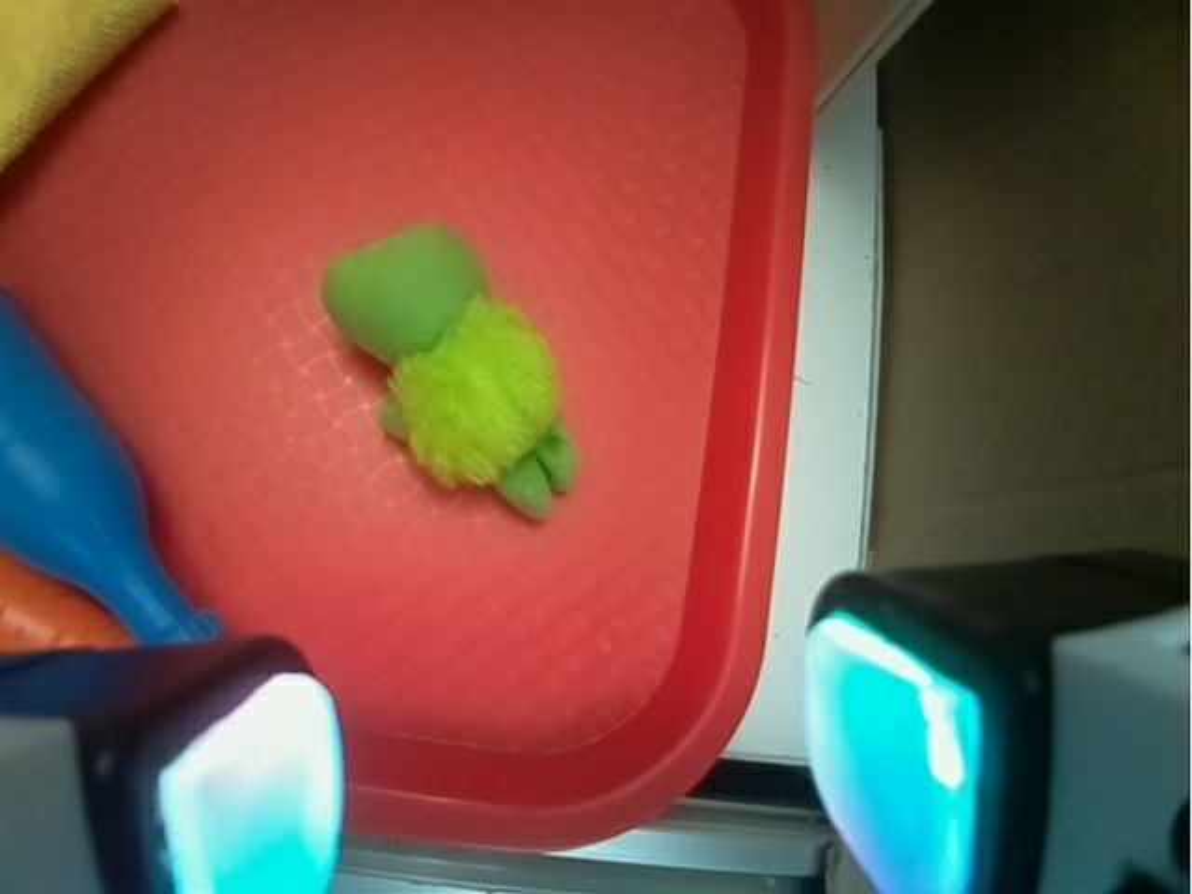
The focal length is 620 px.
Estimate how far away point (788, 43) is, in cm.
18.9
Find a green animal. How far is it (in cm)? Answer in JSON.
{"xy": [474, 405], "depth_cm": 13.0}
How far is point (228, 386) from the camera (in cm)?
15.0
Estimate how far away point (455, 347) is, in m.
0.132
